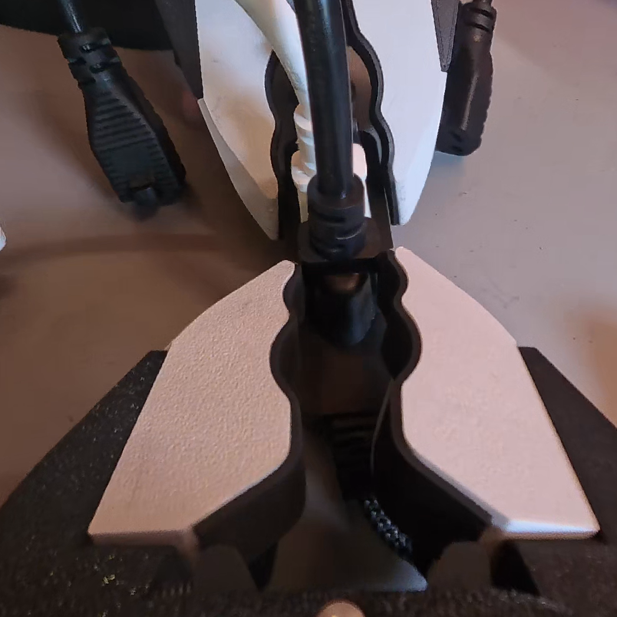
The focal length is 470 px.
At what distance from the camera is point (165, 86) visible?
0.255 meters

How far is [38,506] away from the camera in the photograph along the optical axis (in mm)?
70

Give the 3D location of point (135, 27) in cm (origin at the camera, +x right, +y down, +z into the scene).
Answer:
(-9.3, -15.5, 26.3)

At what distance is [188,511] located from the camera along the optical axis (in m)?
0.067

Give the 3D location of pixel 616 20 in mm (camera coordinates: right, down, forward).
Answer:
(180, -169, 252)

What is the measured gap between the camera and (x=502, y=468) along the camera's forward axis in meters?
0.068

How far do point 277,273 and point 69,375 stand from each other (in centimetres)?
11.1

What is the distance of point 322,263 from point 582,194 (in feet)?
0.481

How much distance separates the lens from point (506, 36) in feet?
0.831

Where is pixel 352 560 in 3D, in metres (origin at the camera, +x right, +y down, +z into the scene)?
(0.015, 0.075, 0.147)

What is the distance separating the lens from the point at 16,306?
0.200m

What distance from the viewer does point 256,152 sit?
16.6 cm

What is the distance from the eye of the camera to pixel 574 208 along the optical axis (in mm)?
197

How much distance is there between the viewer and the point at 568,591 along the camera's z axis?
0.178 ft
